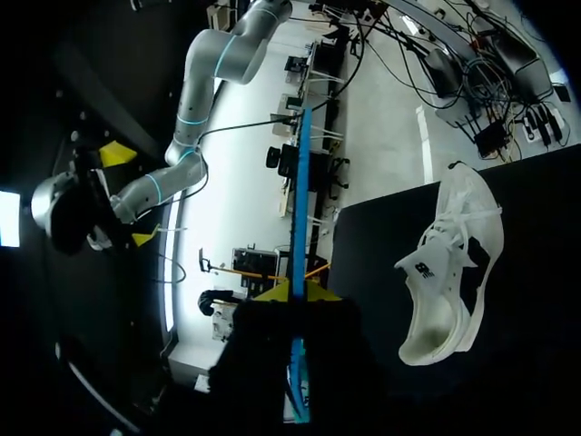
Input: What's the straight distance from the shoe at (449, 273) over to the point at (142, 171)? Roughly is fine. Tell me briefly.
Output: The distance is about 3.7 metres.
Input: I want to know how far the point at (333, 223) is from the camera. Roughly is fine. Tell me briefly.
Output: Roughly 2.8 metres.
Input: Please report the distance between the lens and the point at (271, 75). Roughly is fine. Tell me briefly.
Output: 3.4 metres, roughly.
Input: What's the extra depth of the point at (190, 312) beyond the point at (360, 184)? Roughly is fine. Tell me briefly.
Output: About 0.7 metres further away.
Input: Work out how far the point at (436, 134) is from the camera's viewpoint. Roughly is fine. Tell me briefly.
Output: It's about 1.0 metres away.
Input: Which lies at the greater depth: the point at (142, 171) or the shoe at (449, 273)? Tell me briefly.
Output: The point at (142, 171) is the more distant one.
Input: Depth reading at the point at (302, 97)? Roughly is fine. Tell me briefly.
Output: The camera is 3.0 metres from the point at (302, 97).
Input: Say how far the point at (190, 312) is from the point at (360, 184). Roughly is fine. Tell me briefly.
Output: Roughly 3.6 metres.
